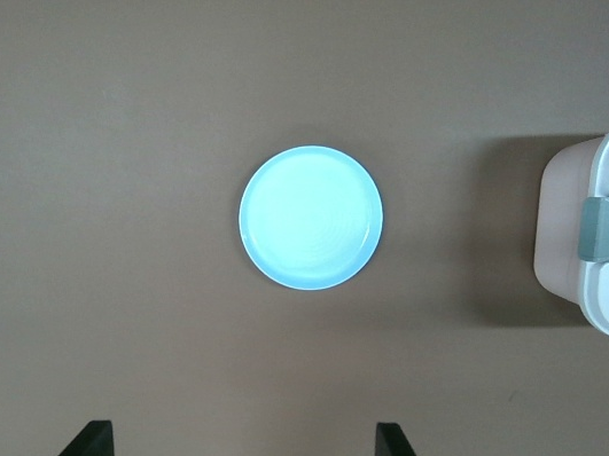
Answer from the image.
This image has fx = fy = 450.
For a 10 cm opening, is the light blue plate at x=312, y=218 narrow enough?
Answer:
no
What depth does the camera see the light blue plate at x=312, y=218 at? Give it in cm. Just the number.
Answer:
58.8
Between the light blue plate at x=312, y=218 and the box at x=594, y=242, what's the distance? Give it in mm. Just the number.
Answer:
310
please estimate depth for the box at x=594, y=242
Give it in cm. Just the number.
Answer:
44.3
